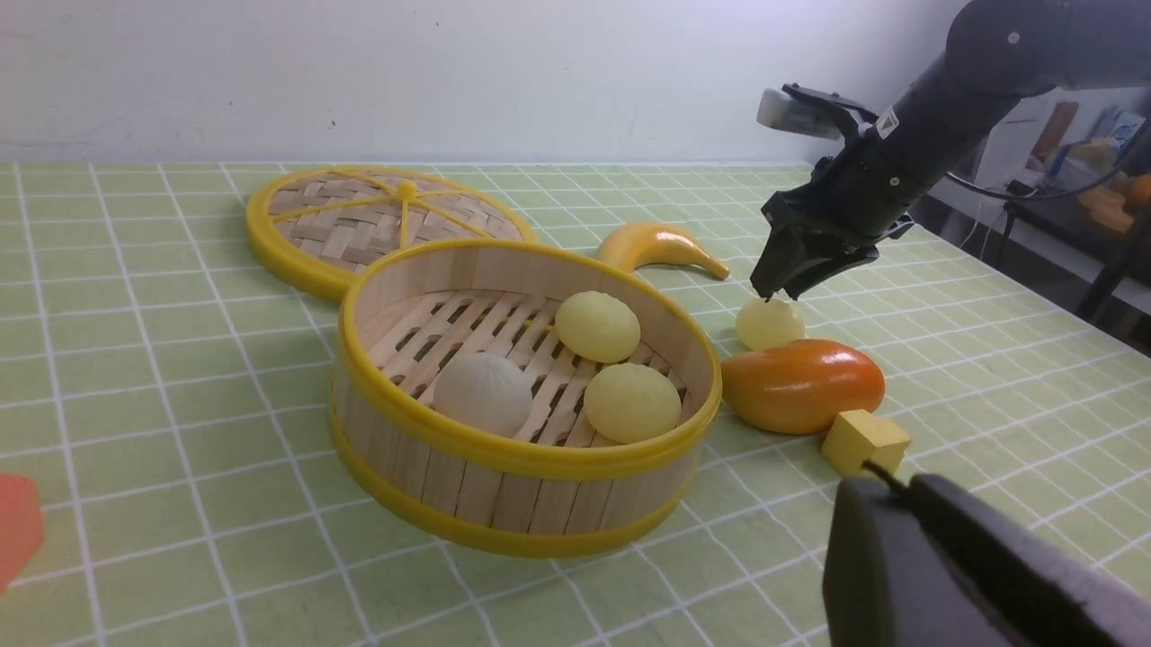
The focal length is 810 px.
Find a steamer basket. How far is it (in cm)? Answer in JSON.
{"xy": [553, 492], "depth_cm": 38.3}
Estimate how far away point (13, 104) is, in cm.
59.0
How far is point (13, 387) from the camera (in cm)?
41.3
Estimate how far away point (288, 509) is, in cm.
39.1
